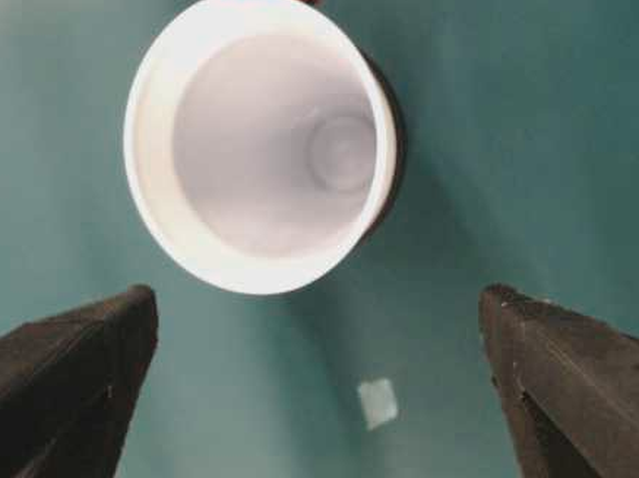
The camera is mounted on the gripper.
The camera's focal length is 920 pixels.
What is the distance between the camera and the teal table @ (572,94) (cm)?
33.1
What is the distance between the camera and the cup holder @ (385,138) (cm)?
24.2
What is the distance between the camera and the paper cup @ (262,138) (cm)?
31.1
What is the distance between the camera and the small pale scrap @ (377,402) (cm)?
33.8
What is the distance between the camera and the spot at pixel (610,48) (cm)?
33.0
